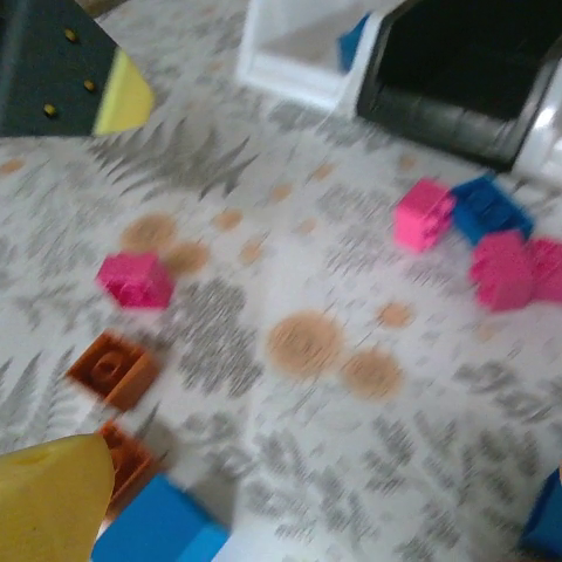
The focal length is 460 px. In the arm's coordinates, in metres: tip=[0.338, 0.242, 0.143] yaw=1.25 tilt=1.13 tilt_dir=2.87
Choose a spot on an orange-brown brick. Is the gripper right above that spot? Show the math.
Orange-brown brick: pixel (111, 370)
Where the gripper would land: (366, 555)
Error right in the image ≈ -0.130 m
Error up in the image ≈ 0.086 m
Image right, in the arm's axes = (cos(yaw), sin(yaw)) = (cos(1.25), sin(1.25)) = (0.315, 0.949)
Image up, in the arm's axes = (-sin(yaw), cos(yaw)) = (-0.949, 0.315)
Move = error right · image right + error up · image up = -0.130 · (0.315, 0.949) + 0.086 · (-0.949, 0.315) = (-0.123, -0.096) m
New position = tip + move = (0.338, 0.242) + (-0.123, -0.096) = (0.215, 0.146) m
Distance to move = √((-0.123)² + (-0.096)²) = 0.156 m
Lined up (within 0.02 m)? 0.156 ≥ 0.02, so no
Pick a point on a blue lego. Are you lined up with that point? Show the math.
Blue lego: pixel (157, 525)
Where the gripper would land: (366, 555)
Error right in the image ≈ -0.080 m
Error up in the image ≈ 0.007 m
Image right, in the arm's axes = (cos(yaw), sin(yaw)) = (cos(1.25), sin(1.25)) = (0.315, 0.949)
Image up, in the arm's axes = (-sin(yaw), cos(yaw)) = (-0.949, 0.315)
Move = error right · image right + error up · image up = -0.080 · (0.315, 0.949) + 0.007 · (-0.949, 0.315) = (-0.032, -0.074) m
New position = tip + move = (0.338, 0.242) + (-0.032, -0.074) = (0.306, 0.168) m
Distance to move = √((-0.032)² + (-0.074)²) = 0.081 m
Lined up (within 0.02 m)? 0.081 ≥ 0.02, so no
